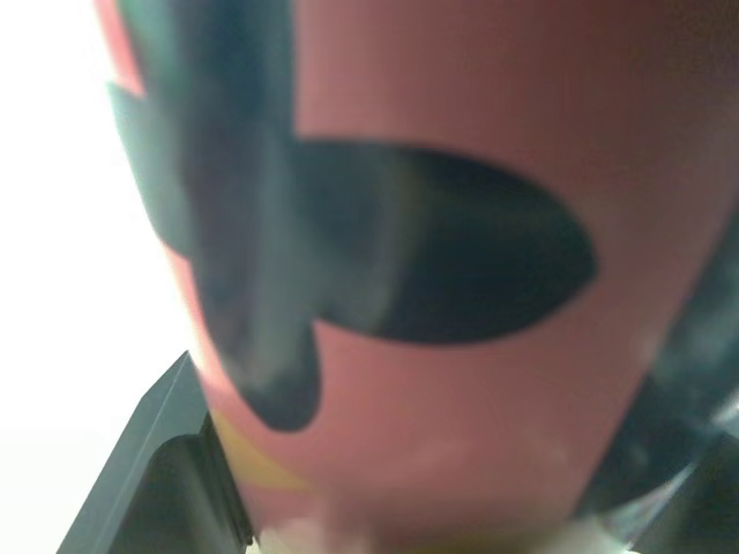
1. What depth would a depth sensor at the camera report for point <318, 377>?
2.9 in from the camera.
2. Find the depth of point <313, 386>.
It's about 2.9 in away.
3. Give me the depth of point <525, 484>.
3.2 in from the camera.
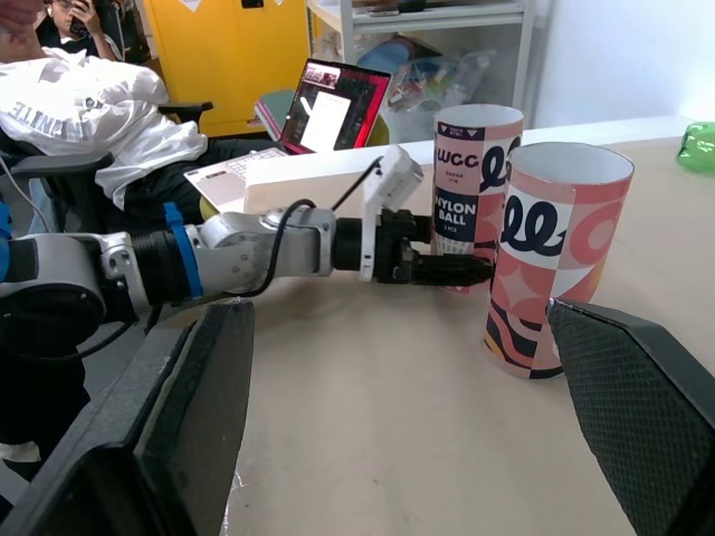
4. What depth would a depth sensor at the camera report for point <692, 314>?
13.7 in from the camera.
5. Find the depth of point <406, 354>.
It's about 13.1 in away.
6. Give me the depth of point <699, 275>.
15.4 in from the camera.
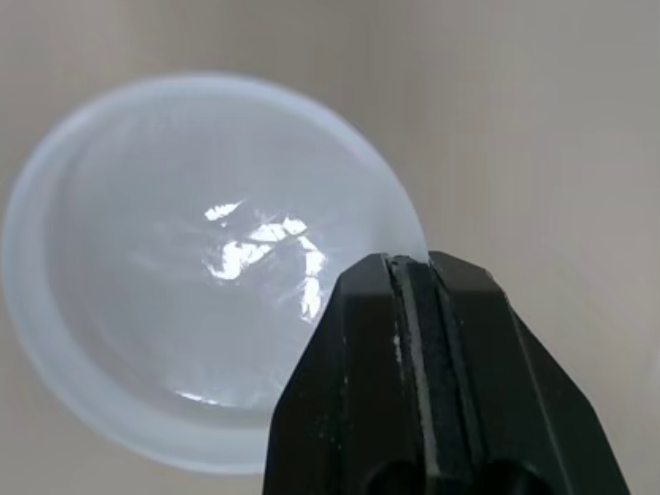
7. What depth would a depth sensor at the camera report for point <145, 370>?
4.6 in from the camera.
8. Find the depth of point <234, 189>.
It's about 4.4 in away.
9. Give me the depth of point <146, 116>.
4.3 in from the camera.
